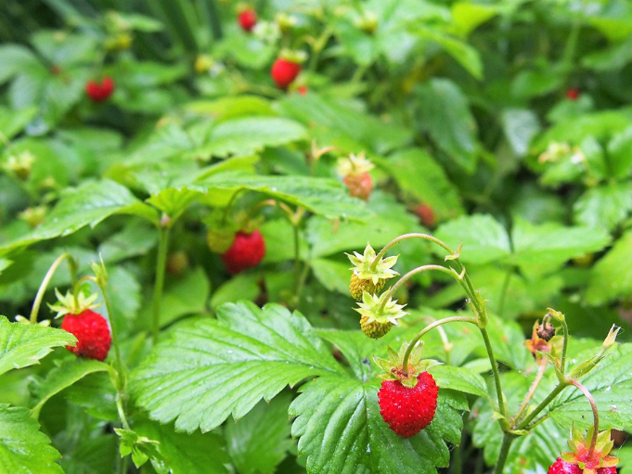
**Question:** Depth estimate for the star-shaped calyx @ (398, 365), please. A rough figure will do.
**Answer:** Approx. 7 inches

